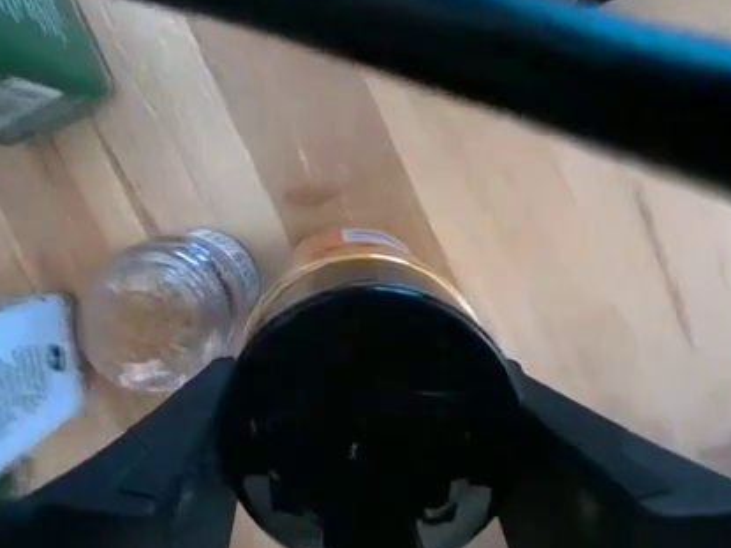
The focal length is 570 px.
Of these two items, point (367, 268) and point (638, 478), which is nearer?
point (638, 478)

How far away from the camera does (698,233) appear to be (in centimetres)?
18.8

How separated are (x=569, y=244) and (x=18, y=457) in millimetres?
180

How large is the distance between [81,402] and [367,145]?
0.133 m

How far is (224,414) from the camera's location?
80 mm

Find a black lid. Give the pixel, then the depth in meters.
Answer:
(367, 427), 0.080 meters

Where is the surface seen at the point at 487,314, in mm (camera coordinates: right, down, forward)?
(39, 13, 192)

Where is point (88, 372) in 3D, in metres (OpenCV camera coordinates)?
(-0.099, 0.035, 0.193)

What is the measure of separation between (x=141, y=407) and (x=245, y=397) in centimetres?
13.6

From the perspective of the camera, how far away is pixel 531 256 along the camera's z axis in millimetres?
190

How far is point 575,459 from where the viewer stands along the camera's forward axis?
0.234 feet

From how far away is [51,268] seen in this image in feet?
0.619

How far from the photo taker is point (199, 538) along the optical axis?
0.226 feet

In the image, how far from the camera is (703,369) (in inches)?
7.69

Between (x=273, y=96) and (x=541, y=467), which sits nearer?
(x=541, y=467)

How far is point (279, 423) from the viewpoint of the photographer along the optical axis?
0.079 metres

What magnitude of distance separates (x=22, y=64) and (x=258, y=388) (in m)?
0.108
